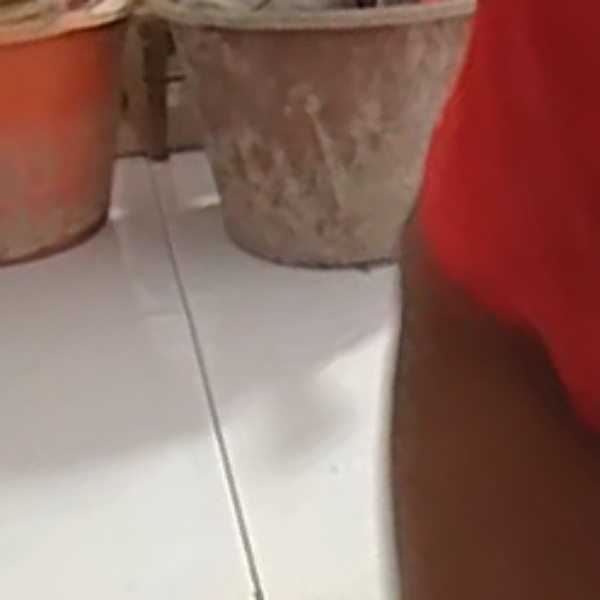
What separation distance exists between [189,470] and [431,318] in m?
0.43

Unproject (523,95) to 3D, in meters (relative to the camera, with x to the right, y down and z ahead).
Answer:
(0.057, -0.052, 0.344)

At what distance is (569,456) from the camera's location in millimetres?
366

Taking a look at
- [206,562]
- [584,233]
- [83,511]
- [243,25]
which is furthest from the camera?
[243,25]

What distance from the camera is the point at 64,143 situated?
42.80 inches

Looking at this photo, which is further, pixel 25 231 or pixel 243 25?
pixel 25 231

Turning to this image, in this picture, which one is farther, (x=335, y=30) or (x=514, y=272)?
(x=335, y=30)

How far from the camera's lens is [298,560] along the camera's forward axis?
70.1 cm

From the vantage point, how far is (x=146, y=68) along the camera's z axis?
4.106ft

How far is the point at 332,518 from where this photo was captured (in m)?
0.73

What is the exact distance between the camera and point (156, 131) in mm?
1304

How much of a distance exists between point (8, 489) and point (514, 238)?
0.52 m

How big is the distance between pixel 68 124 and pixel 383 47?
0.28 m

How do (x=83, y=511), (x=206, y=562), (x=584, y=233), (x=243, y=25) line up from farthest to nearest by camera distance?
1. (x=243, y=25)
2. (x=83, y=511)
3. (x=206, y=562)
4. (x=584, y=233)

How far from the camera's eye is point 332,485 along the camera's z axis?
759mm

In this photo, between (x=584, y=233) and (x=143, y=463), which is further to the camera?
(x=143, y=463)

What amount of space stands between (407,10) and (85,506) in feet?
1.29

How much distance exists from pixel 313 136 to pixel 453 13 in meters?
0.13

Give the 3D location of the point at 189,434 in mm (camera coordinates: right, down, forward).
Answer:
(-69, 84, 868)

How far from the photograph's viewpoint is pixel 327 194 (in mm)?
1000

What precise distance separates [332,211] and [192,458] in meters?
0.26

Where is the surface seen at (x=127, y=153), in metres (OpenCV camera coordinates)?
(-0.160, -0.136, 1.282)

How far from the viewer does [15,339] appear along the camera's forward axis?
3.285ft
